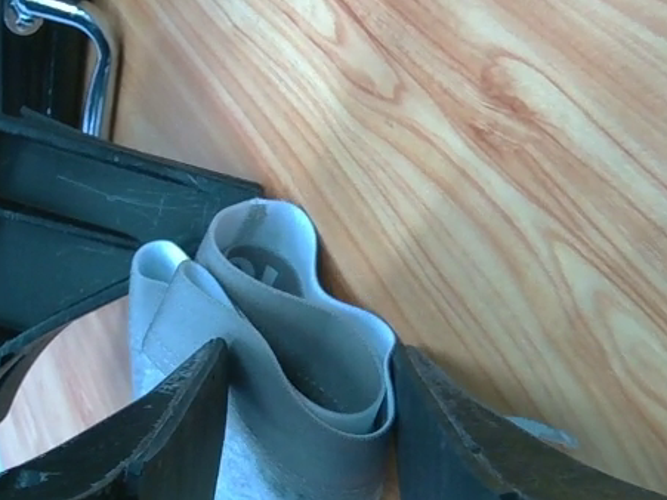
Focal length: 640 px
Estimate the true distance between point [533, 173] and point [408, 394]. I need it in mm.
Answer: 47 millimetres
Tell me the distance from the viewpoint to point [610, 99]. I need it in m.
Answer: 0.106 metres
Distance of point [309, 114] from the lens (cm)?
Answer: 16.9 centimetres
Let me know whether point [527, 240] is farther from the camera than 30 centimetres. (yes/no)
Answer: no
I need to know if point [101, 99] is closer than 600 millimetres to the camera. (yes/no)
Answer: yes
